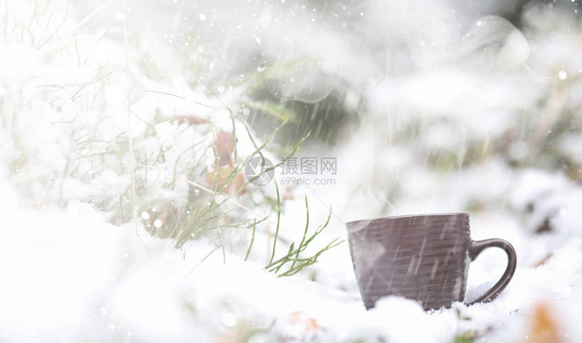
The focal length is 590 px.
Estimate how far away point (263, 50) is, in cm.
65.8
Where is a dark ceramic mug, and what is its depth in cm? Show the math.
Pixel: (419, 259)
Edges: (350, 252), (516, 264)
Apparent span = sqrt((516 - 350)^2 + (264 - 252)^2) = 166 px
Actual span ≈ 12.0 cm
Depth = focal length * actual span / apparent span = 590 * 12.0 / 166 = 42.7 cm
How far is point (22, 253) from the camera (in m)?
0.35
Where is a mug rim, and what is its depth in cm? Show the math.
Pixel: (408, 216)
Edges: (346, 222), (467, 213)
Apparent span = sqrt((467 - 346)^2 + (222 - 213)^2) = 121 px
Actual span ≈ 9.0 cm
Depth = focal length * actual span / apparent span = 590 * 9.0 / 121 = 43.9 cm
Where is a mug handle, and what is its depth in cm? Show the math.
Pixel: (508, 270)
Edges: (495, 238), (495, 297)
Apparent span = 297 - 238 = 59 px
Actual span ≈ 4.4 cm
Depth = focal length * actual span / apparent span = 590 * 4.4 / 59 = 44.0 cm
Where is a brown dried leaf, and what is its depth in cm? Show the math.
Pixel: (191, 119)
Edges: (175, 118), (209, 121)
Apparent span = sqrt((209 - 175)^2 + (121 - 118)^2) = 34 px
Actual span ≈ 2.9 cm
Depth = focal length * actual span / apparent span = 590 * 2.9 / 34 = 50.3 cm
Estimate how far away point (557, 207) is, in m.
0.65
